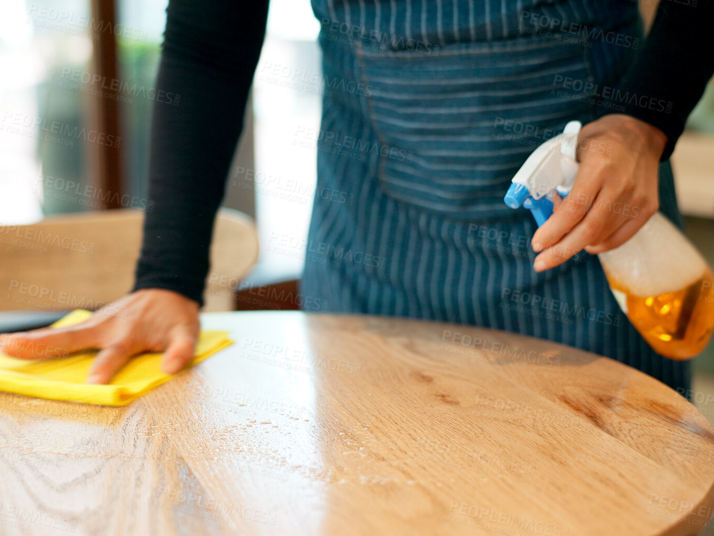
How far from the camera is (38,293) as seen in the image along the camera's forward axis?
1140 millimetres

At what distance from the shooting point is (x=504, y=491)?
49cm

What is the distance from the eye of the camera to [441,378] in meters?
0.71

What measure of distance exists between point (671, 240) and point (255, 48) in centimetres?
51

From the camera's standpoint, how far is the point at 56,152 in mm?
2359

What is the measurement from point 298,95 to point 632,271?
250cm

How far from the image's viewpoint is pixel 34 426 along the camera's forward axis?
1.91 feet

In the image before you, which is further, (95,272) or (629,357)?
(95,272)

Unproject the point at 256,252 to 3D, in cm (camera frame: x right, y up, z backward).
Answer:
(-17, 3, -128)

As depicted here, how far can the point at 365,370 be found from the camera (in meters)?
0.73

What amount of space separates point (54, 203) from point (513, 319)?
6.31ft

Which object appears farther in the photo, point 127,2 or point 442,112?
point 127,2

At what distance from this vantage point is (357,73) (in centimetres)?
88

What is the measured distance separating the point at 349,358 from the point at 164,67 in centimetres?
40

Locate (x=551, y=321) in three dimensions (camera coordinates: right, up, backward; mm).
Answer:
(218, -60, -861)

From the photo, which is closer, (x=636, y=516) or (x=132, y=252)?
(x=636, y=516)

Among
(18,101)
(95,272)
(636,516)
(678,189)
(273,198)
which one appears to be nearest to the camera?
(636,516)

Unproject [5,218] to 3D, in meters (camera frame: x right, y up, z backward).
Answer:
(-1.09, 0.15, -2.31)

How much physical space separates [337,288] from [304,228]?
2269 millimetres

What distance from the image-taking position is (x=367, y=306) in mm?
964

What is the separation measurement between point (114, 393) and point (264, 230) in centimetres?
238

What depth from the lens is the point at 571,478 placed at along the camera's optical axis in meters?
0.51

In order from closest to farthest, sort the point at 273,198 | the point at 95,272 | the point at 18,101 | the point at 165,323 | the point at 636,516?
the point at 636,516 → the point at 165,323 → the point at 95,272 → the point at 18,101 → the point at 273,198
